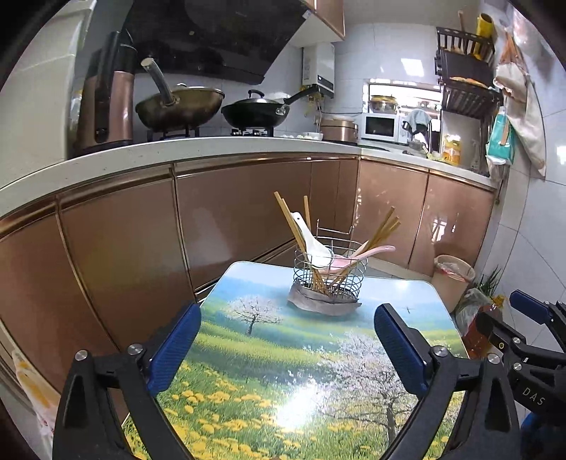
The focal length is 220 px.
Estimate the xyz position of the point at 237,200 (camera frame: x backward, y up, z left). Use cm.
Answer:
(-58.1, 11.2, 13.6)

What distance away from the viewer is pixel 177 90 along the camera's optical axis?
45.5 centimetres

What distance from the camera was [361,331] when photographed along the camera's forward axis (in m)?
0.400

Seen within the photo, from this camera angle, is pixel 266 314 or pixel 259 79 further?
pixel 259 79

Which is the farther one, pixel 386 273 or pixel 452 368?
pixel 386 273

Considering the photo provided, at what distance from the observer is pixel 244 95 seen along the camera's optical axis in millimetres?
1084

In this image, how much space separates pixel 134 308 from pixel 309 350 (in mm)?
394

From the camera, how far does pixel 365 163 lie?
49.41 inches

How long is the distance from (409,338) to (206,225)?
51.8 cm

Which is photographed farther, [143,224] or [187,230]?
[187,230]

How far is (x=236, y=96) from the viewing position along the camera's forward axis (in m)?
1.042

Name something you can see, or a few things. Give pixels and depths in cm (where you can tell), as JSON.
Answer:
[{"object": "tabletop", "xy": [268, 354], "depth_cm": 35.1}, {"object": "wire caddy", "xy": [328, 276]}]

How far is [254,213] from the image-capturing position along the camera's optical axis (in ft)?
2.127

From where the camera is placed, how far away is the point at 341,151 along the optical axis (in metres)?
1.001

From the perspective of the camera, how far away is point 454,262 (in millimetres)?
1031

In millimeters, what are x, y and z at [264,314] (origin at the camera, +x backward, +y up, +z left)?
(-443, -155, 48)

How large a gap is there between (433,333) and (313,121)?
185.1cm

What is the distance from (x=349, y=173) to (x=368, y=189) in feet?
0.682
